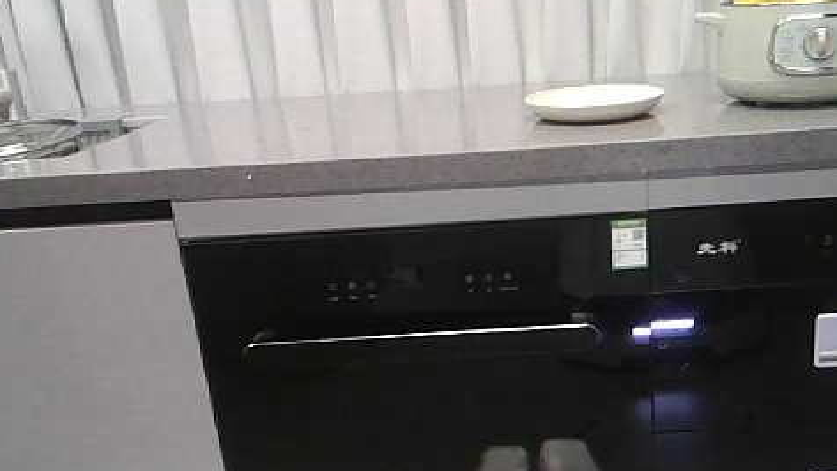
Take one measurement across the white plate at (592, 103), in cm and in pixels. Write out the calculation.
Physical size ≈ 17.0 cm
Edge pixels: (532, 107), (659, 99)
Size in the image = √((659 − 532)² + (107 − 99)²) = 127 px
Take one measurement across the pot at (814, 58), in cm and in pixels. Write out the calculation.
Physical size ≈ 12.3 cm
Edge pixels: (809, 2), (818, 101)
Size in the image = √((818 − 809)² + (101 − 2)²) = 99 px
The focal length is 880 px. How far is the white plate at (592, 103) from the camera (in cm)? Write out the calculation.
Distance from the camera = focal length × physical size / size in the image = 880 × 17.0 / 127 = 117.8 cm
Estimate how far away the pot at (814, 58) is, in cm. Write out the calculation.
Distance from the camera = focal length × physical size / size in the image = 880 × 12.3 / 99 = 109.3 cm
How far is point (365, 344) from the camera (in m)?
1.12
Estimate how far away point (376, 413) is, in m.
1.17
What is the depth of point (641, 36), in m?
1.63
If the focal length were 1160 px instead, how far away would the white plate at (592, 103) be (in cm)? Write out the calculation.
Distance from the camera = focal length × physical size / size in the image = 1160 × 17.0 / 127 = 155.3 cm
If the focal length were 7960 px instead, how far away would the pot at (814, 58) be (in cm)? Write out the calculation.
Distance from the camera = focal length × physical size / size in the image = 7960 × 12.3 / 99 = 989.0 cm
